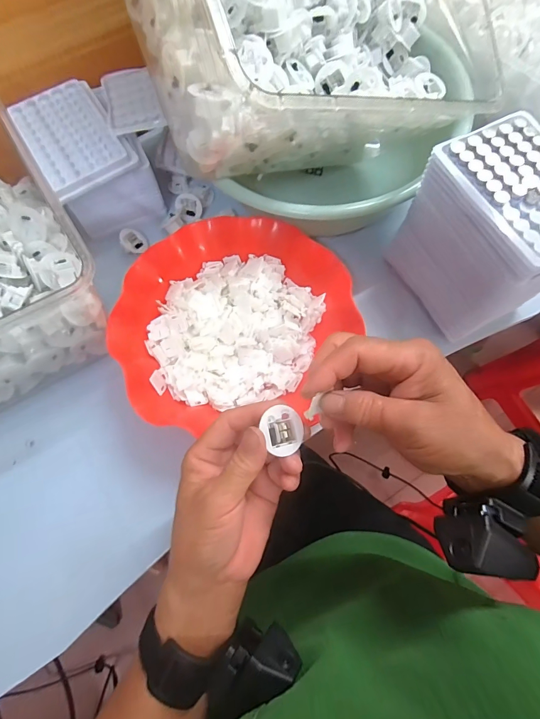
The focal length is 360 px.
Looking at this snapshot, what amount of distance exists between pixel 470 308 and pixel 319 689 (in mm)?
316

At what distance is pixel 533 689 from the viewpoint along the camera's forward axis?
17.8cm

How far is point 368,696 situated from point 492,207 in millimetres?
337

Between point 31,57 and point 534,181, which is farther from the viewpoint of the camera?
point 31,57

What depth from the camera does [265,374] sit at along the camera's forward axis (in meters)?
0.371

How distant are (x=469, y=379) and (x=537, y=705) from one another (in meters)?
0.990

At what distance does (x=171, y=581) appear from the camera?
0.231 m

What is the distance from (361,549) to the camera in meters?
0.369

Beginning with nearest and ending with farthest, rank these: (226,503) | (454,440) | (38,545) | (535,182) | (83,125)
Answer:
1. (454,440)
2. (226,503)
3. (535,182)
4. (38,545)
5. (83,125)

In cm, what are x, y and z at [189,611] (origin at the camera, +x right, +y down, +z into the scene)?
(-5.0, 15.7, 22.5)

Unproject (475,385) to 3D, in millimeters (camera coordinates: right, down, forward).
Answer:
(578, 73, 1017)

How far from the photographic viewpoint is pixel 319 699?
210 millimetres

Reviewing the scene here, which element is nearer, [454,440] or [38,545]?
[454,440]

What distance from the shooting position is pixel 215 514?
0.728 ft

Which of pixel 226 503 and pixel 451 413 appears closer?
pixel 451 413

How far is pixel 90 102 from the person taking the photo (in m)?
0.387

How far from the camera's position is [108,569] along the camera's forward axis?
1.060 feet

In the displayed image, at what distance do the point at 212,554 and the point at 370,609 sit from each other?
13.9 centimetres

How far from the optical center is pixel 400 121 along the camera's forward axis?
0.330 m

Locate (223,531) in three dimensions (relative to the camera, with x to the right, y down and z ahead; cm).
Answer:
(-2.9, 10.6, 22.4)

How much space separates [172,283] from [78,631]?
32.3cm

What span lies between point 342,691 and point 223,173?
398 millimetres

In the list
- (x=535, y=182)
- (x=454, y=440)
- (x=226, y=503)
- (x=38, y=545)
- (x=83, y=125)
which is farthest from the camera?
(x=83, y=125)
